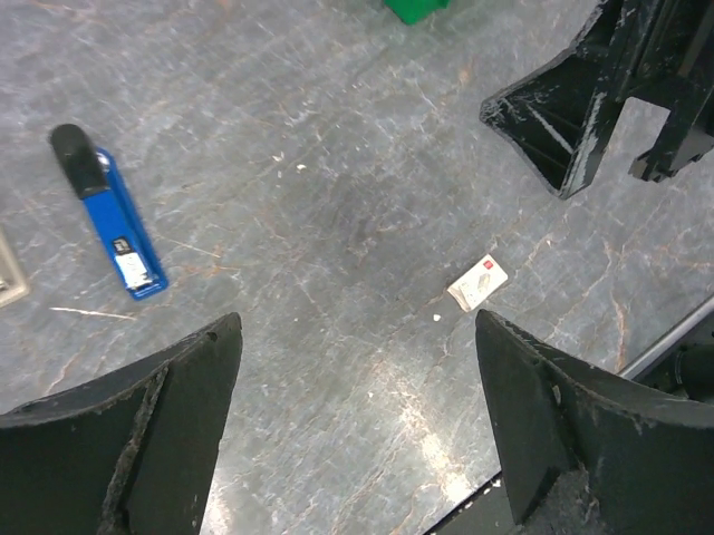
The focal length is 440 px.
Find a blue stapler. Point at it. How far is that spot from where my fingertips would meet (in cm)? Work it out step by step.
Where the fingertips would meet: at (357, 326), depth ~ 14.9 cm
Blue stapler: at (111, 223), depth ~ 35.3 cm
Ahead = object depth - fingertip depth = 35.3 - 14.9 = 20.4 cm
Right of the fingertips ~ -20.4 cm
Down from the fingertips ~ -5.7 cm
Straight-line distance = sqrt(ahead**2 + right**2 + down**2) = sqrt(20.4**2 + (-20.4)**2 + (-5.7)**2) = 29.4 cm
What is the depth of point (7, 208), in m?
0.383
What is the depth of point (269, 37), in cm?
47.8
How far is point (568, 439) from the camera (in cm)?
8.4
